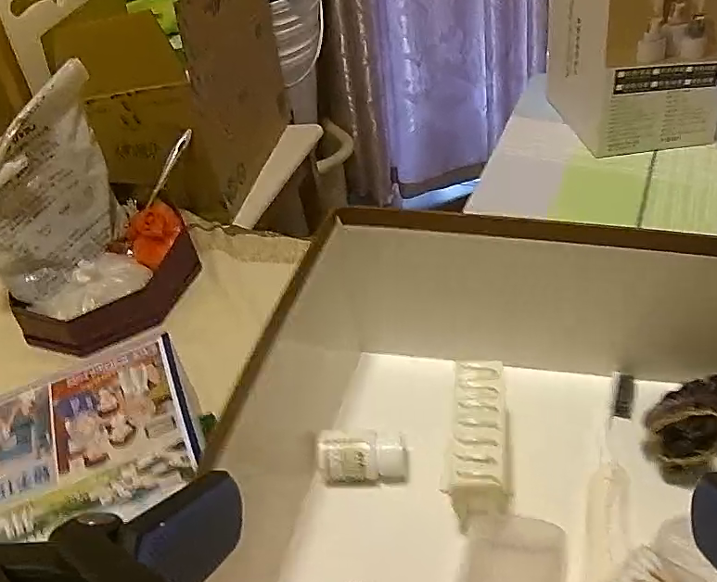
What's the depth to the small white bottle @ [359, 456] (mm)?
369 mm
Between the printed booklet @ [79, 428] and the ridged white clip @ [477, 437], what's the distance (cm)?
33.6 cm
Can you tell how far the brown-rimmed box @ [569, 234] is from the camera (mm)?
352 mm
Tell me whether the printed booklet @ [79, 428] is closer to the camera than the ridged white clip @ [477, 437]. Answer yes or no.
no
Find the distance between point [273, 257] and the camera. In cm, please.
102.5 cm
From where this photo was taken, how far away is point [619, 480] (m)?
0.346 m
